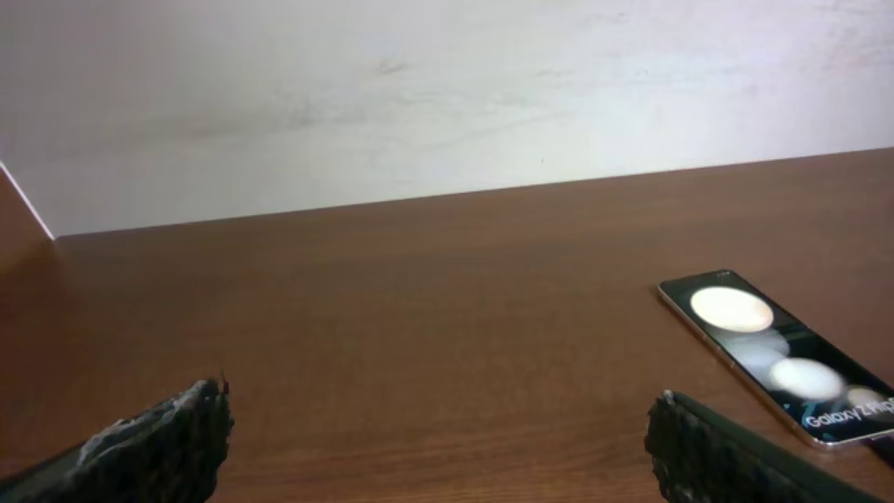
Is the phone at pixel (827, 397) to the gripper's left or to its right? Right.
How far should the end effector advance along its axis to be level with the phone at pixel (827, 397)? Roughly is fine. ~14 cm.
